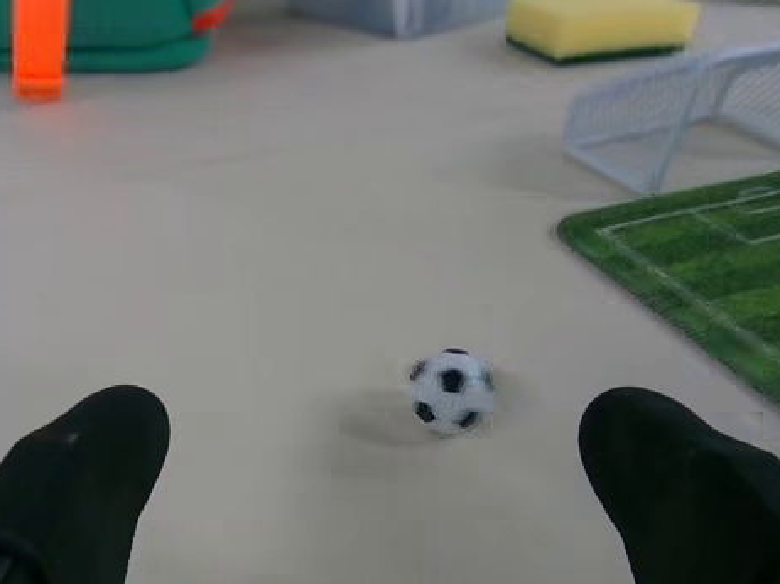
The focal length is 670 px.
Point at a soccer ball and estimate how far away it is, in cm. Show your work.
Pixel: (453, 385)
Edges: (448, 349), (457, 432)
Apparent size = sqrt((457 - 448)^2 + (432 - 349)^2) = 83 px
Physical size ≈ 2.2 cm
Depth = focal length * physical size / apparent size = 670 * 2.2 / 83 = 17.8 cm
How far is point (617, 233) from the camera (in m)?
0.259
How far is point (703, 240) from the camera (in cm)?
25.4
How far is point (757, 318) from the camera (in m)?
0.213
